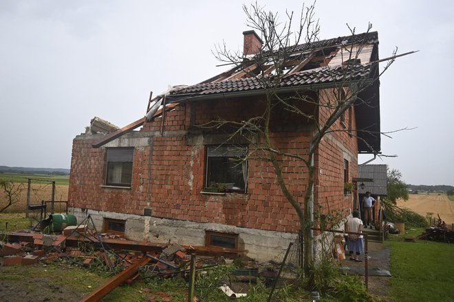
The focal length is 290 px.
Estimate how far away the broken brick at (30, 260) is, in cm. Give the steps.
Endpoints: (22, 259), (38, 259)
Physical size: about 36.0 cm
Size in the image = 38 - 22 = 16 px
Distance = focal length * physical size / size in the image = 290 * 36.0 / 16 = 652.5 cm
